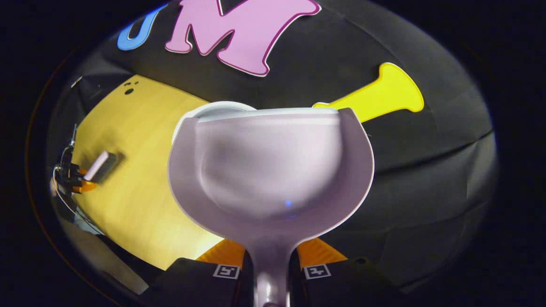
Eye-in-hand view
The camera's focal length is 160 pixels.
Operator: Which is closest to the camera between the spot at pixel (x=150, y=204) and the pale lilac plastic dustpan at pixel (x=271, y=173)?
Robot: The pale lilac plastic dustpan at pixel (x=271, y=173) is nearer the lens.
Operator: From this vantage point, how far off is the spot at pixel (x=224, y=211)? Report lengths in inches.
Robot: The spot at pixel (x=224, y=211) sits about 5.6 inches away.
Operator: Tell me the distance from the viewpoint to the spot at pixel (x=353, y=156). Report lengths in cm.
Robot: Its depth is about 14.4 centimetres.
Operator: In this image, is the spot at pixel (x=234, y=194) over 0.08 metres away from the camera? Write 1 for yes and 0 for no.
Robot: 1
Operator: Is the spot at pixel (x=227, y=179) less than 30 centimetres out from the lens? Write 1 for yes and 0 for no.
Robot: 1
